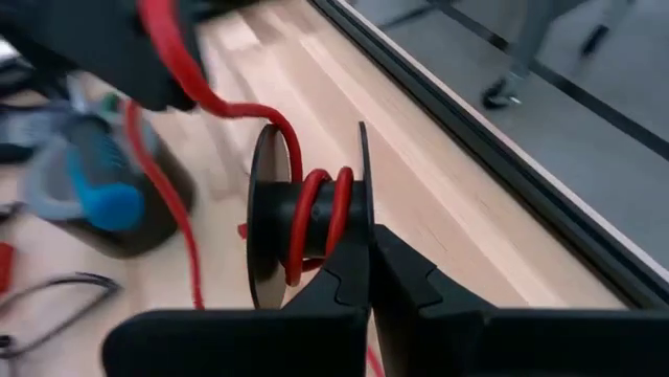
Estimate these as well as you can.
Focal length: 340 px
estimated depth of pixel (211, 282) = 27.3 cm
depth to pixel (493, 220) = 27.0 cm
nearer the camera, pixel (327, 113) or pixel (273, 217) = pixel (273, 217)
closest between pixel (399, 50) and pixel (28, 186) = pixel (28, 186)
